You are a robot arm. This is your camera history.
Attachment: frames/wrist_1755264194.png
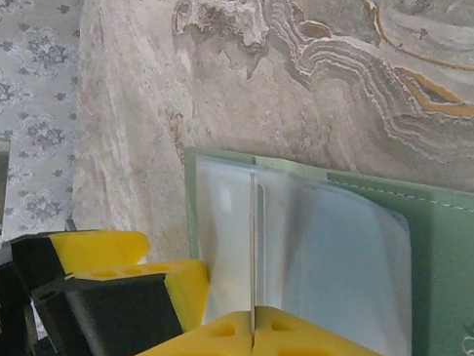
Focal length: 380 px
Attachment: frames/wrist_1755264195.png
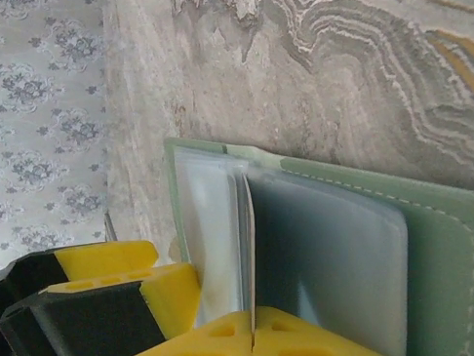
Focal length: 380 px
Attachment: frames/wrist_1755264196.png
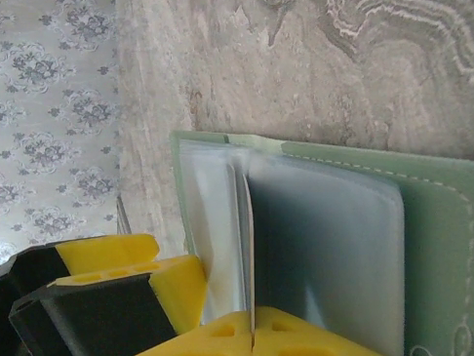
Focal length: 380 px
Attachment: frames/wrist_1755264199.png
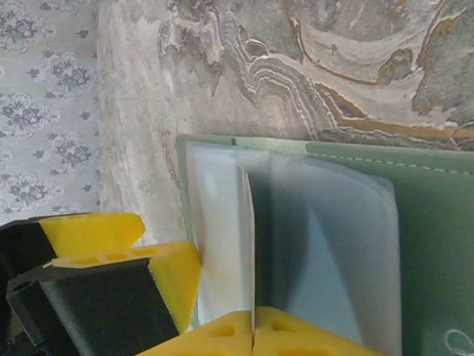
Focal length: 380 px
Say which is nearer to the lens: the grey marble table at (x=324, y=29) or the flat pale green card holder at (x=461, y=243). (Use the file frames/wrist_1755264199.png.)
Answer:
The flat pale green card holder
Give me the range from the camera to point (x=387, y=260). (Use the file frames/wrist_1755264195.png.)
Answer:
About 7.5 centimeters
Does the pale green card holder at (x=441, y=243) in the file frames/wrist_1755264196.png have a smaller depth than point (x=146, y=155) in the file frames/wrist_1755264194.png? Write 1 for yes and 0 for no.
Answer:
1
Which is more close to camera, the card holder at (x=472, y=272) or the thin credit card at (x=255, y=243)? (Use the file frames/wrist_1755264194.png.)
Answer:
The card holder
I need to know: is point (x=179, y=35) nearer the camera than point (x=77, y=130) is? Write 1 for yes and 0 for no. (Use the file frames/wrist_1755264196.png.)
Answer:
1
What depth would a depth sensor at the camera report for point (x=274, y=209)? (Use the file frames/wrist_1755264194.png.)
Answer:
About 15.0 centimeters
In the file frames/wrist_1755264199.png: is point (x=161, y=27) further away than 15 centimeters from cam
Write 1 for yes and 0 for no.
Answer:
1
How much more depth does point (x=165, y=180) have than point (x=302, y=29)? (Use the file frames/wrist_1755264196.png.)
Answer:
About 16.7 centimeters
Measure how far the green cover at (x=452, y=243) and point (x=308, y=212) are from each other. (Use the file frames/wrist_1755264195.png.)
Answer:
About 4.1 centimeters
